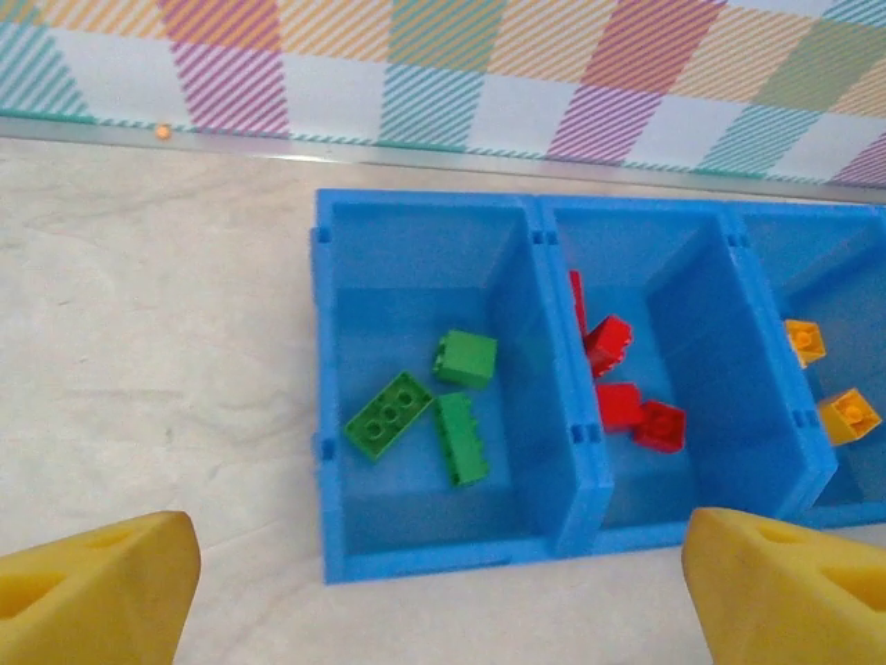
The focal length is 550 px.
**If the gripper were lined up over the red lego at pixel <659, 432> but meant to reach the green lego at pixel <404, 398>, which way should it shift in the image, left or right?**
left

**If someone looked at this image through the back of the sheet, on which side of the green brick at pixel <453, 419> would they see the red lego at pixel <659, 432>, left or right?**
left

